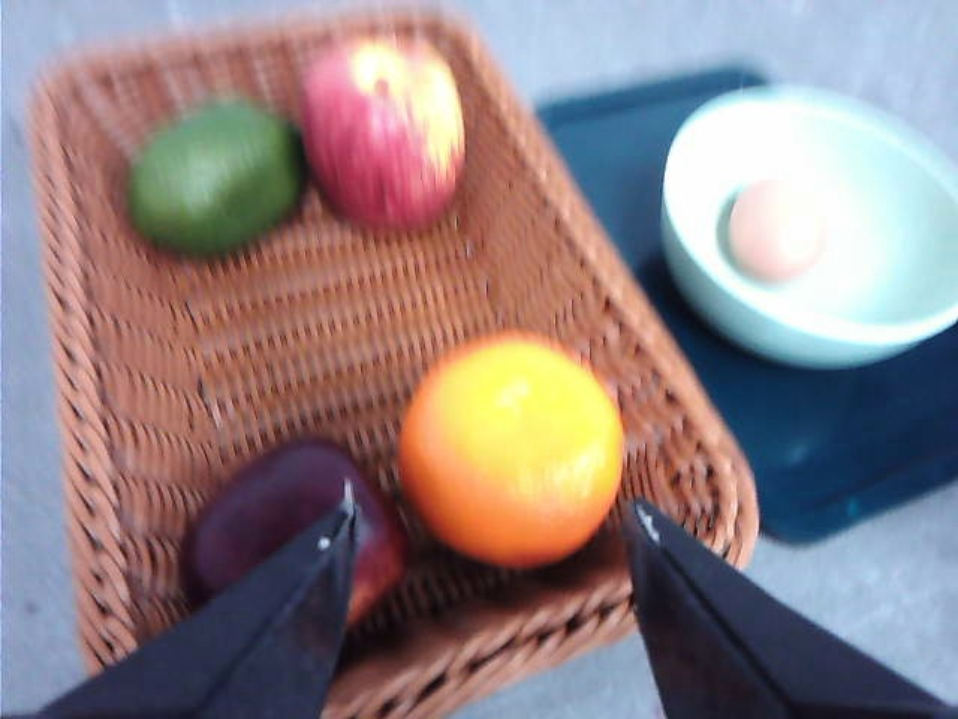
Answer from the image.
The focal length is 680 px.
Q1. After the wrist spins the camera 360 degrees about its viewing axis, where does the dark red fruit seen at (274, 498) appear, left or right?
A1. Left.

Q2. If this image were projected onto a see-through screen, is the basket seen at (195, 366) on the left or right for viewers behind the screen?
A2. Right.

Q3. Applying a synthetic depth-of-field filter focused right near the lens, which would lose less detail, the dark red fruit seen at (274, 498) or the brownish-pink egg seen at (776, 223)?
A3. The dark red fruit.

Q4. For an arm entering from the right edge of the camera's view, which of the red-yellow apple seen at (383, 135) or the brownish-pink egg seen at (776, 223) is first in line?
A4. The brownish-pink egg.

